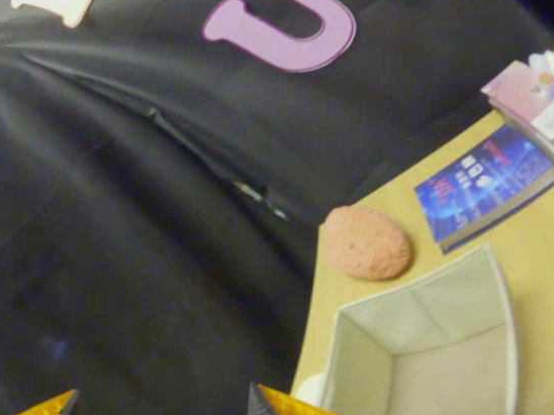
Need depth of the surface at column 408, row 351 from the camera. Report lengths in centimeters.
Approximately 42 centimeters.
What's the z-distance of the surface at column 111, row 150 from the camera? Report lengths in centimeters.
It's 82 centimeters away.
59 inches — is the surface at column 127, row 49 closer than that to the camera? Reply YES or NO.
YES
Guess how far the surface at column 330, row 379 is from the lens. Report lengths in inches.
Looks like 12 inches.
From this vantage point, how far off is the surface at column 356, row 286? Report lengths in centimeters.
Its depth is about 67 centimeters.
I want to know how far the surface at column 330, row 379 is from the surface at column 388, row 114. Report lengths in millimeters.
Close to 769 millimeters.
